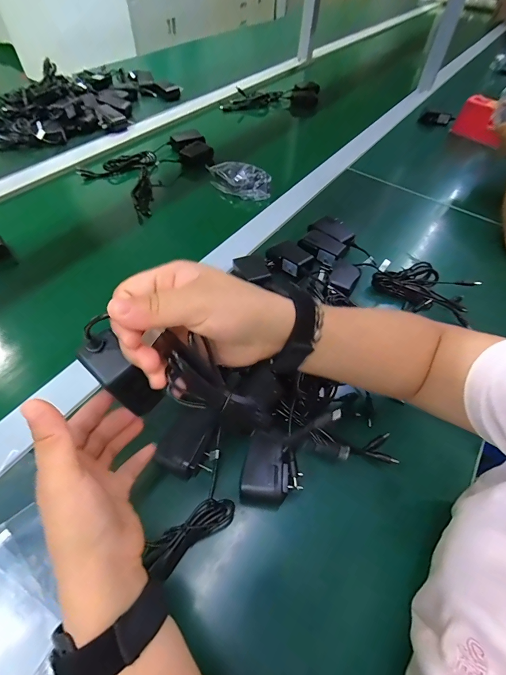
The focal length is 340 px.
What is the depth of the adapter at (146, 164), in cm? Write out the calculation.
Edge pixels: (83, 180), (205, 137)
Physical size ~ 28.4 cm
Size in the image = sqrt((205 - 83)**2 + (180 - 137)**2) = 129 px
Distance from the camera = focal length * physical size / size in the image = 340 * 28.4 / 129 = 74.9 cm
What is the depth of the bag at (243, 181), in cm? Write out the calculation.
Edge pixels: (208, 171), (271, 177)
Physical size ~ 12.8 cm
Size in the image = sqrt((271 - 208)**2 + (177 - 171)**2) = 63 px
Distance from the camera = focal length * physical size / size in the image = 340 * 12.8 / 63 = 69.1 cm
